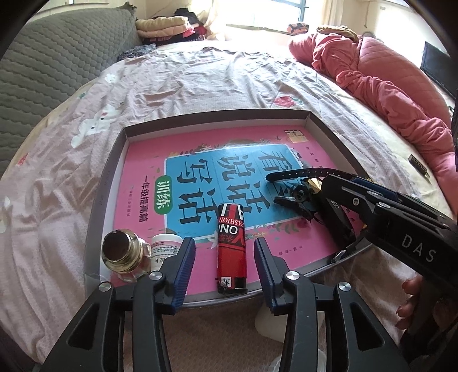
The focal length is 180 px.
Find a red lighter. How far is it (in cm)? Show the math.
Position in the image: (231, 226)
Opposite edges: (217, 248), (245, 248)
Apparent size = 245 − 217 = 28 px
True size ≈ 2.2 cm
Depth = focal length × true size ÷ apparent size = 180 × 2.2 ÷ 28 = 14.1 cm
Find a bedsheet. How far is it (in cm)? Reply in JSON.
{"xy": [248, 79], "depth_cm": 40.1}
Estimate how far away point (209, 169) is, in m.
0.200
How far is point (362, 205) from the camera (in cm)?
8.8
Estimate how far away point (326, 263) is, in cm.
13.7
